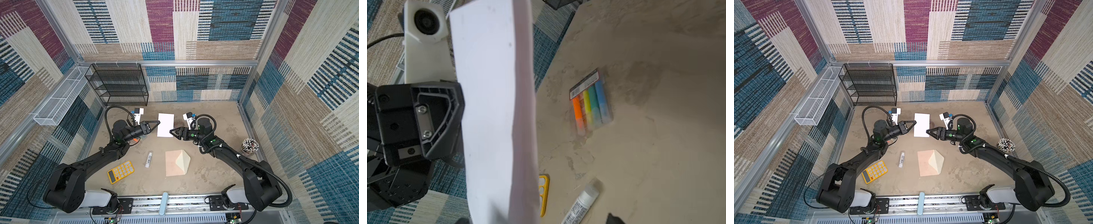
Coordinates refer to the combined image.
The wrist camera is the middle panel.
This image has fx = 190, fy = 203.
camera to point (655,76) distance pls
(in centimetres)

The camera is 34.1 centimetres from point (655,76).

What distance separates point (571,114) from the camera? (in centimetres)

48.4 centimetres or so.

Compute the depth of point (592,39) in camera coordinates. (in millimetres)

548 millimetres, roughly.

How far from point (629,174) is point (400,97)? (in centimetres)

Close to 31.0 centimetres.

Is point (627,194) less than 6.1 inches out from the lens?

no

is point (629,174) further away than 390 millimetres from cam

no

